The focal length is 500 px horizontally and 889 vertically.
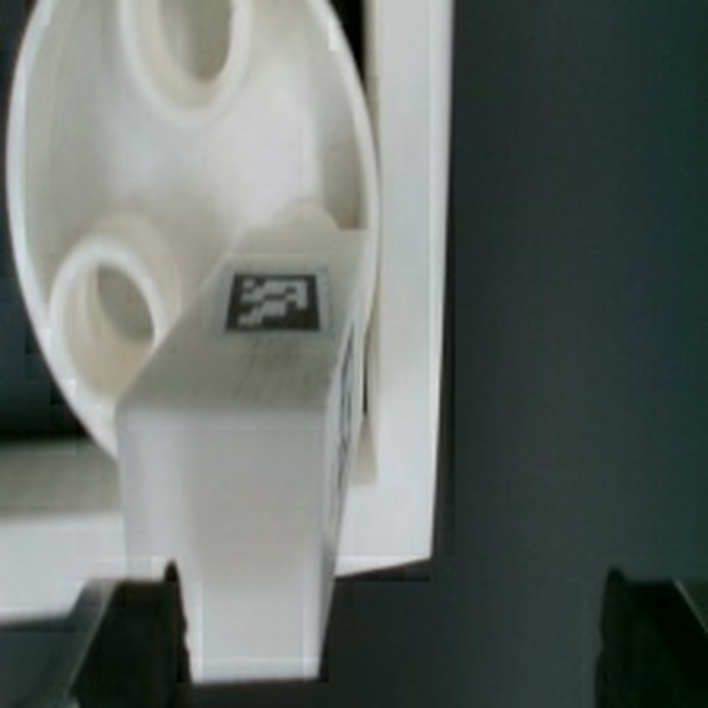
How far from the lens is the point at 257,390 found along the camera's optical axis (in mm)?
91

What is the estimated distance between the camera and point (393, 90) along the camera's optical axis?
142 millimetres

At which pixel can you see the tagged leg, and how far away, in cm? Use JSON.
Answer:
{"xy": [260, 444], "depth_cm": 8.9}

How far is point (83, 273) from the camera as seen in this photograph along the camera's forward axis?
0.504 ft

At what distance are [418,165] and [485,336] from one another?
0.06 meters

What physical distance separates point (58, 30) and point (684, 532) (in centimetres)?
26.9

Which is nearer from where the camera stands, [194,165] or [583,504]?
[194,165]

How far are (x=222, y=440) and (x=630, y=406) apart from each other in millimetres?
186

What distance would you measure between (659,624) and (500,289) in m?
0.12

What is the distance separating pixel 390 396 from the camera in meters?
0.16

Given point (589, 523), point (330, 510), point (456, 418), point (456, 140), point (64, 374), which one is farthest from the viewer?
point (589, 523)

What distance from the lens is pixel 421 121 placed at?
0.14m

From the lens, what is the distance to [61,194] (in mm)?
154

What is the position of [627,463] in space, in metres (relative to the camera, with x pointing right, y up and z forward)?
(0.117, -0.028, 0.218)

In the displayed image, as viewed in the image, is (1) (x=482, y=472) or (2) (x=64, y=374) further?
(1) (x=482, y=472)

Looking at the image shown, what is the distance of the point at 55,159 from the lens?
0.15 m

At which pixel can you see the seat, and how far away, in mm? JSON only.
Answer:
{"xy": [159, 191], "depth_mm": 160}

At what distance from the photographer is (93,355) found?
162mm

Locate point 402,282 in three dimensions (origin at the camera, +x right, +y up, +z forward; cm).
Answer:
(1.4, 1.1, 15.5)
